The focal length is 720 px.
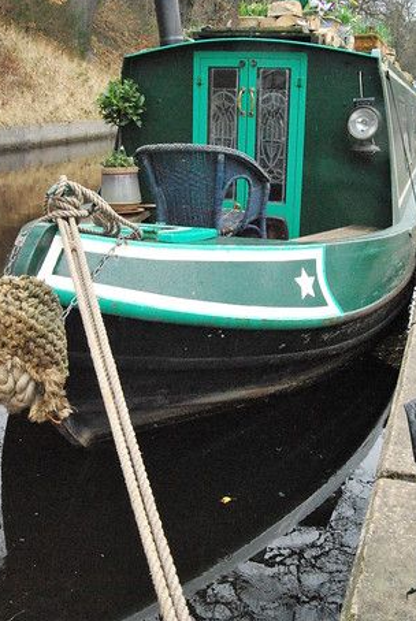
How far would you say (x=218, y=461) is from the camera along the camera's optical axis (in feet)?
13.6

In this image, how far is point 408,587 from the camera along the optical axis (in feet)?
7.72

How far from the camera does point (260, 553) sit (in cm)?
345

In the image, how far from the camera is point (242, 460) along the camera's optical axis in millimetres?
4179

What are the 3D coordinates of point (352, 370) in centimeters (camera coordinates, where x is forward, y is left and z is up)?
(553, -111, -46)

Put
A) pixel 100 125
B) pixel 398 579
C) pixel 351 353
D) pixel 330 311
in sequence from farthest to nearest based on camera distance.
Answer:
pixel 100 125 > pixel 351 353 > pixel 330 311 > pixel 398 579

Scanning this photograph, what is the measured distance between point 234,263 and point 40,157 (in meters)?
14.2

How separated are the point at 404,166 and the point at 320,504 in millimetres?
3548

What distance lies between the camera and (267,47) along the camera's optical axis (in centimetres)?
525

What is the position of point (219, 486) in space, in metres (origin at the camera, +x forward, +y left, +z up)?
(3.94, -0.06, -0.95)

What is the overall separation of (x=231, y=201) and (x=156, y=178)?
4.76 feet

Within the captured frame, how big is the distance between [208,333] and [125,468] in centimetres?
167

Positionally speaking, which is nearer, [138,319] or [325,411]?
[138,319]

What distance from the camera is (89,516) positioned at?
3623 mm

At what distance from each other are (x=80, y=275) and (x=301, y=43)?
3.22 m

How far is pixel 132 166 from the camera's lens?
515 cm

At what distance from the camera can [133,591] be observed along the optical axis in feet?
10.3

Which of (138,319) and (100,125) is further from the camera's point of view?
(100,125)

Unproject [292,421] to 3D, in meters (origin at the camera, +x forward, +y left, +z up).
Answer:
(4.67, -0.54, -0.72)

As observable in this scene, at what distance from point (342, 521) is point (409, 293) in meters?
3.94

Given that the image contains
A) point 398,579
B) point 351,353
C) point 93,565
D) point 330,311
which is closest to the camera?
point 398,579

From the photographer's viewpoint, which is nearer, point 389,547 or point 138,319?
point 389,547

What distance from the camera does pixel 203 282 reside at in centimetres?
361
